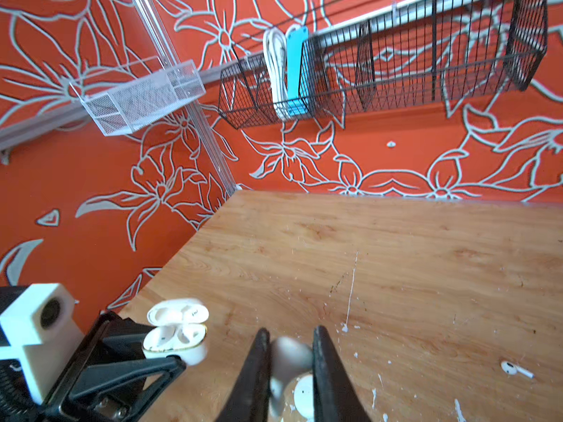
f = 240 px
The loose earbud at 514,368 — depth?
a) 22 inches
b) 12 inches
b
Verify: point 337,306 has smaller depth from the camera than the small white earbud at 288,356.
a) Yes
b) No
b
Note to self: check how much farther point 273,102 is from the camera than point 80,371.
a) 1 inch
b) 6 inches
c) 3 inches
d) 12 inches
d
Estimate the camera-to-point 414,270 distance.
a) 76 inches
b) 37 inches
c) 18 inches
c
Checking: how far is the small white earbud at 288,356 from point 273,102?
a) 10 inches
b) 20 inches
b
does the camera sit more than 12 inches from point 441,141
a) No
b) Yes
b
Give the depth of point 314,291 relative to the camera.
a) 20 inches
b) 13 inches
a
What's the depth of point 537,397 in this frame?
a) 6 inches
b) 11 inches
b
